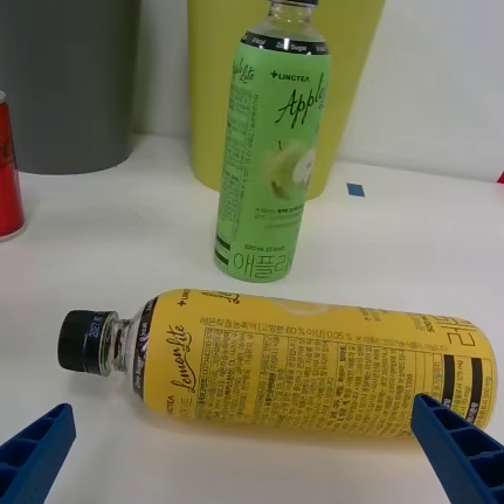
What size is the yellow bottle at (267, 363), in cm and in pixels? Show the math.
Actual size ≈ 20.4 cm
Edges: (59, 340), (494, 388)
Size in the image = √((494 − 59)² + (388 − 340)²) = 438 px
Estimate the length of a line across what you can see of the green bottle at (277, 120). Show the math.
Actual size ≈ 5.9 cm
Edges: (228, 114), (318, 125)
Size in the image = √((318 − 228)² + (125 − 114)²) = 91 px
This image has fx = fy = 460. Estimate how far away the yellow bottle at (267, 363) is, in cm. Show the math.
Depth = focal length × actual size ÷ size in the image = 460 × 20.4 ÷ 438 = 21.4 cm
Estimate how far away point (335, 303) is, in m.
0.344
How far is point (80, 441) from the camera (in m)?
0.219
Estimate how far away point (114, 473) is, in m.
0.208
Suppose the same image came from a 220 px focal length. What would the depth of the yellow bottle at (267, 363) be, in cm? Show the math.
Depth = focal length × actual size ÷ size in the image = 220 × 20.4 ÷ 438 = 10.2 cm
